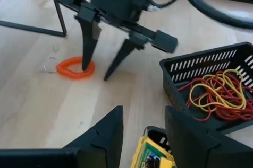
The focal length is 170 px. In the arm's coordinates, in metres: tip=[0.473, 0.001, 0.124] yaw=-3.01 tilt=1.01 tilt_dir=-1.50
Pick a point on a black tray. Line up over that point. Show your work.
Black tray: at (222, 85)
Going straight down, the gripper lands at: (126, 159)
Offset right in the image ≈ 0.145 m
Offset up in the image ≈ 0.102 m
Image right, in the arm's axes = (cos(yaw), sin(yaw)) = (cos(-3.01), sin(-3.01)) = (-0.991, -0.131)
Image up, in the arm's axes = (-sin(yaw), cos(yaw)) = (0.131, -0.991)
Move = offset right × image right + offset up × image up = 0.145 × (-0.991, -0.131) + 0.102 × (0.131, -0.991) = (-0.130, -0.120) m
Goal = tip + move = (0.473, 0.001) + (-0.130, -0.120) = (0.343, -0.119) m
Length of the move = √((-0.130)² + (-0.120)²) = 0.177 m
Lined up before moving (within 0.02 m)? 0.177 ≥ 0.02, so no
